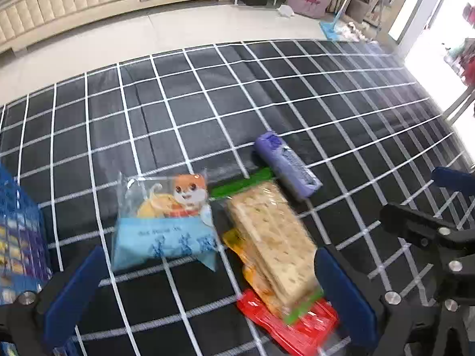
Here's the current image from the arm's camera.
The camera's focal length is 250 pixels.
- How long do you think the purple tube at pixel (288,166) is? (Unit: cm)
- 8 cm
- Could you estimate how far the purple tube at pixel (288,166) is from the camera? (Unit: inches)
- 9 in
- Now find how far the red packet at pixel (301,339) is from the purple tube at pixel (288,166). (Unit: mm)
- 163 mm
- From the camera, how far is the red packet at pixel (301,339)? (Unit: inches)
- 7 in
